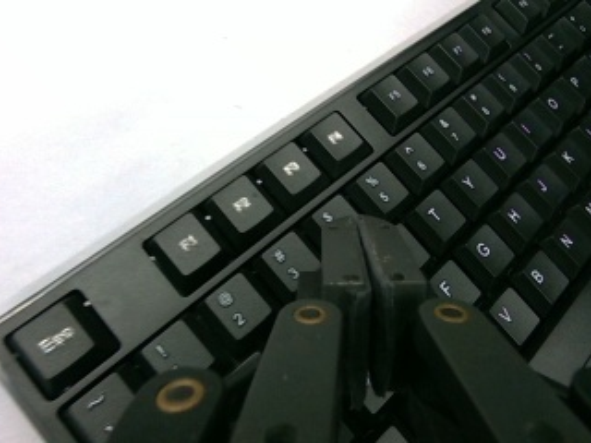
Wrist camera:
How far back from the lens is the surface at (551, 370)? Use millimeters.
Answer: The distance from the camera to the surface at (551, 370) is 117 mm.
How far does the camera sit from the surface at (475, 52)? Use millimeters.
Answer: In this image, the depth of the surface at (475, 52) is roughly 152 mm.
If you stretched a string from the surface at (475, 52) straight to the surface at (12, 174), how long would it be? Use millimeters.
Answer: Straight-line distance, the surface at (475, 52) to the surface at (12, 174): 170 mm.
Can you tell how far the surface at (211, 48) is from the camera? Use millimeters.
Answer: Looking through the camera, the surface at (211, 48) is about 162 mm away.
